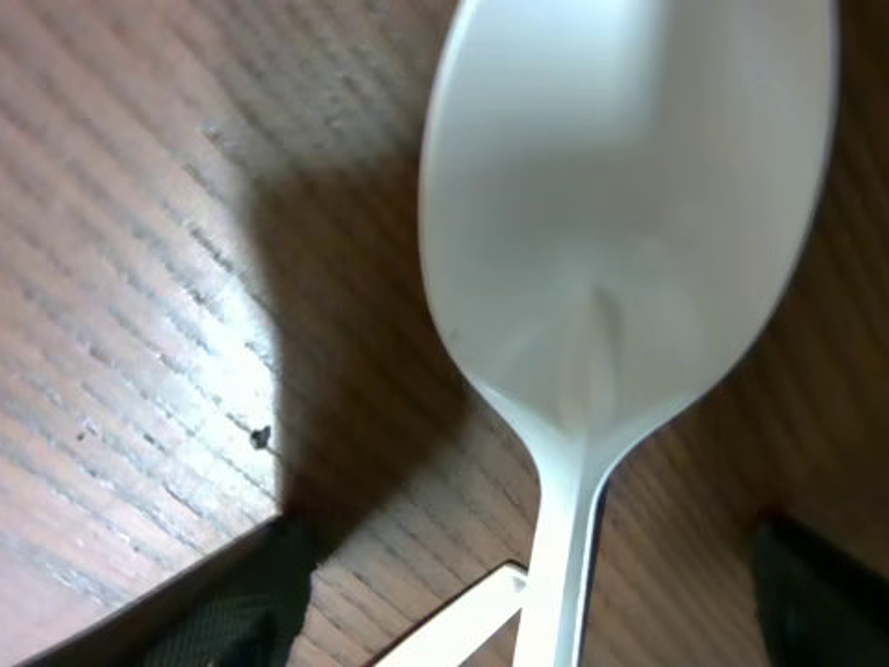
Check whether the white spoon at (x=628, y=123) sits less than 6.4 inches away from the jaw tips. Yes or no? yes
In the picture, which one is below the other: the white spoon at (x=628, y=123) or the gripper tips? the gripper tips
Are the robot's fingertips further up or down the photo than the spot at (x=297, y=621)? up
